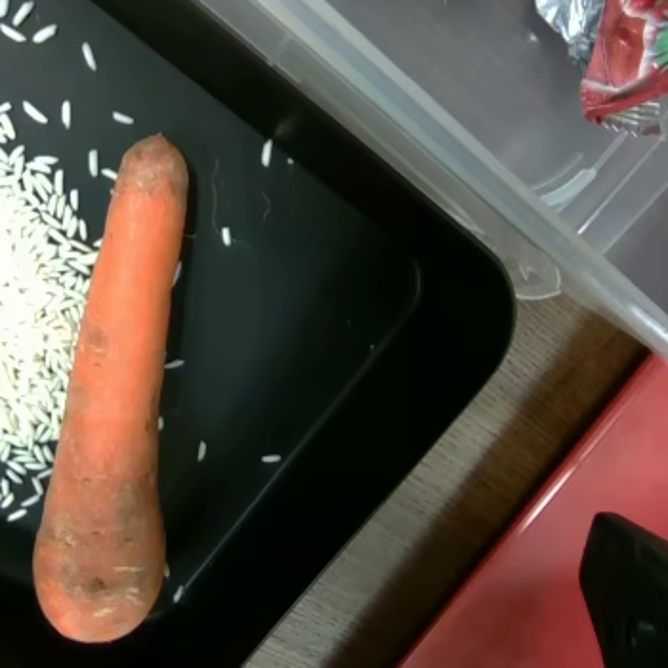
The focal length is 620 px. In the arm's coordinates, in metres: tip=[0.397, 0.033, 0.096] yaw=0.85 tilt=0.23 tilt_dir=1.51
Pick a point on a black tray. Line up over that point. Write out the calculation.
Black tray: at (344, 317)
Where the gripper would land: (225, 331)
Error right in the image ≈ 0.038 m
Error up in the image ≈ 0.003 m
Image right, in the arm's axes = (cos(yaw), sin(yaw)) = (cos(0.85), sin(0.85)) = (0.660, 0.751)
Image up, in the arm's axes = (-sin(yaw), cos(yaw)) = (-0.751, 0.660)
Move = error right × image right + error up × image up = 0.038 × (0.660, 0.751) + 0.003 × (-0.751, 0.660) = (0.023, 0.031) m
New position = tip + move = (0.397, 0.033) + (0.023, 0.031) = (0.420, 0.064) m
Length of the move = √(0.023² + 0.031²) = 0.039 m
Lined up before the move (within 0.02 m)? 0.039 ≥ 0.02, so no
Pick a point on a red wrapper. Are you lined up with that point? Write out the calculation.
Red wrapper: at (653, 44)
Where the gripper would land: (225, 331)
Error right in the image ≈ 0.108 m
Error up in the image ≈ 0.082 m
Image right, in the arm's axes = (cos(yaw), sin(yaw)) = (cos(0.85), sin(0.85)) = (0.660, 0.751)
Image up, in the arm's axes = (-sin(yaw), cos(yaw)) = (-0.751, 0.660)
Move = error right × image right + error up × image up = 0.108 × (0.660, 0.751) + 0.082 × (-0.751, 0.660) = (0.010, 0.135) m
New position = tip + move = (0.397, 0.033) + (0.010, 0.135) = (0.407, 0.168) m
Length of the move = √(0.010² + 0.135²) = 0.135 m
Lined up (within 0.02 m)? 0.135 ≥ 0.02, so no
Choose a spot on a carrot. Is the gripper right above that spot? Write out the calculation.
Carrot: at (98, 562)
Where the gripper would land: (225, 331)
Error right in the image ≈ -0.040 m
Error up in the image ≈ -0.053 m
Image right, in the arm's axes = (cos(yaw), sin(yaw)) = (cos(0.85), sin(0.85)) = (0.660, 0.751)
Image up, in the arm's axes = (-sin(yaw), cos(yaw)) = (-0.751, 0.660)
Move = error right × image right + error up × image up = -0.040 × (0.660, 0.751) + (-0.053) × (-0.751, 0.660) = (0.013, -0.065) m
New position = tip + move = (0.397, 0.033) + (0.013, -0.065) = (0.410, -0.032) m
Length of the move = √(0.013² + (-0.065)²) = 0.066 m
Lined up (within 0.02 m)? 0.066 ≥ 0.02, so no
